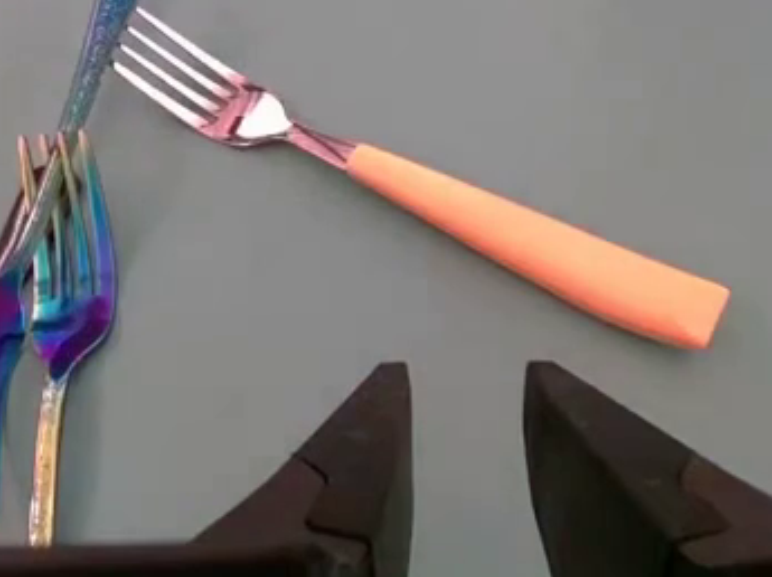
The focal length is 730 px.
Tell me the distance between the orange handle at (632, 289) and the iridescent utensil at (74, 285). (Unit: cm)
15.6 centimeters
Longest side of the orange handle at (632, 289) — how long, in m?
0.105 meters
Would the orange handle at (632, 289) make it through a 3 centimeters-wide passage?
Yes
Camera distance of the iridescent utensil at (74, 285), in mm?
211 millimeters
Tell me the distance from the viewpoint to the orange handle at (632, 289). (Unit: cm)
18.7 centimeters
